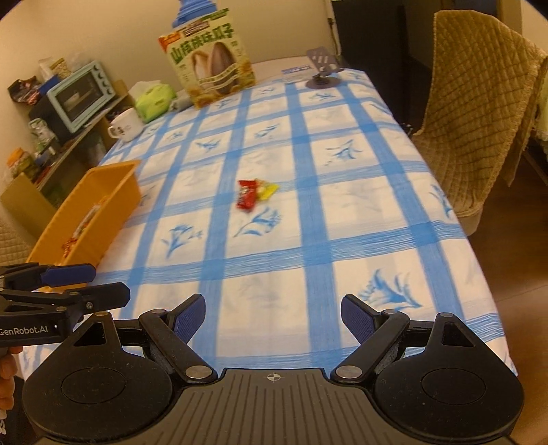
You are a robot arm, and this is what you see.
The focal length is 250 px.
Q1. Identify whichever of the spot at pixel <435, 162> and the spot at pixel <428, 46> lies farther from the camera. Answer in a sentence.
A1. Comparing the spot at pixel <428, 46> and the spot at pixel <435, 162>, the more distant object is the spot at pixel <428, 46>.

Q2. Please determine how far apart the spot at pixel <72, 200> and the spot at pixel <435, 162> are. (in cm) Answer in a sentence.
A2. A straight line from the spot at pixel <72, 200> to the spot at pixel <435, 162> would be 104.7 cm long.

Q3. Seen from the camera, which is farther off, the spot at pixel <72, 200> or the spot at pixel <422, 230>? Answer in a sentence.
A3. Of the spot at pixel <72, 200> and the spot at pixel <422, 230>, the one farther from the camera is the spot at pixel <72, 200>.

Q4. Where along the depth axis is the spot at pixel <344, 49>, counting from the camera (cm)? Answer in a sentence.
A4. The spot at pixel <344, 49> appears at a camera distance of 77.9 cm.

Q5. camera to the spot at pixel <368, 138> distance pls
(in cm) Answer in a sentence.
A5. The photo places the spot at pixel <368, 138> at a depth of 35.7 cm.

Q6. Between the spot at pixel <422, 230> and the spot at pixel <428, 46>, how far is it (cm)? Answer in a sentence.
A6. Between the spot at pixel <428, 46> and the spot at pixel <422, 230>, the distance is 292.4 cm.

